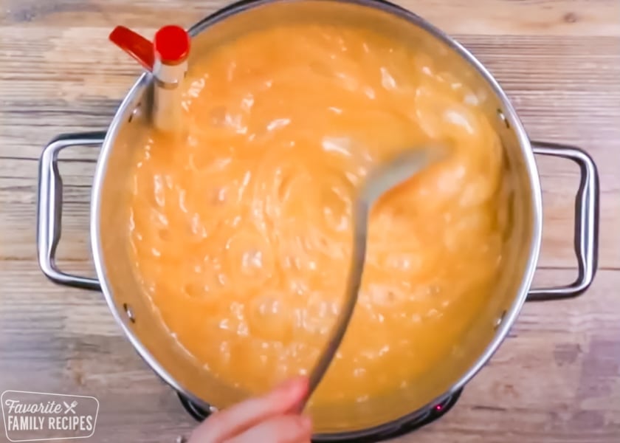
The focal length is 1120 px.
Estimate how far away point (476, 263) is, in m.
0.743
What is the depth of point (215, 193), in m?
0.737
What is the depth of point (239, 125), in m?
0.740
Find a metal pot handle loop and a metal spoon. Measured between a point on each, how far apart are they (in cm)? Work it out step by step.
Metal pot handle loop: at (54, 207), depth: about 70.1 cm
Metal spoon: at (361, 228), depth: about 74.1 cm
Difference in the image plane: about 19.3 cm
Depth difference = 74.1 - 70.1 = 4.0 cm
Distance = sqrt(difference in the image plane^2 + depth difference^2) = sqrt(19.3^2 + 4.0^2) = 19.7 cm
